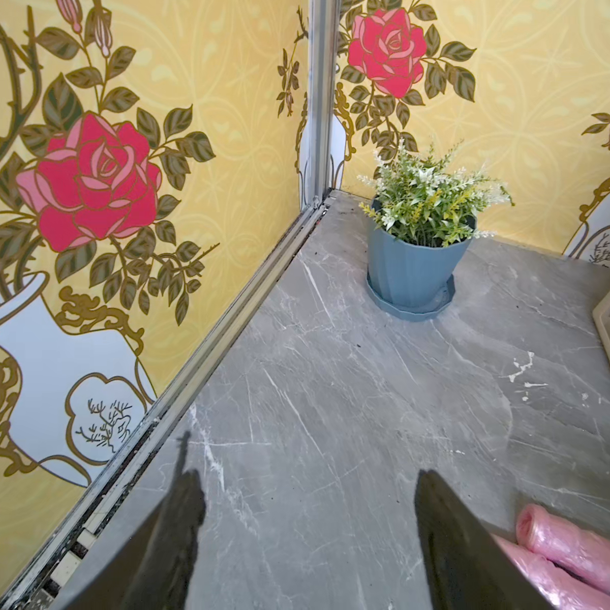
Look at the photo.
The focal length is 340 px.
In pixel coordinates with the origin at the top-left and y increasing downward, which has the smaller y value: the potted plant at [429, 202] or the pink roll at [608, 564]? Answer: the potted plant
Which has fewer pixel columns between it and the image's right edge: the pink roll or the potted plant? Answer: the pink roll
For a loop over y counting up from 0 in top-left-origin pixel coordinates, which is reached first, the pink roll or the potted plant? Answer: the potted plant
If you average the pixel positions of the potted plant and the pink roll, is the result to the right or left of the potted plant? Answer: right
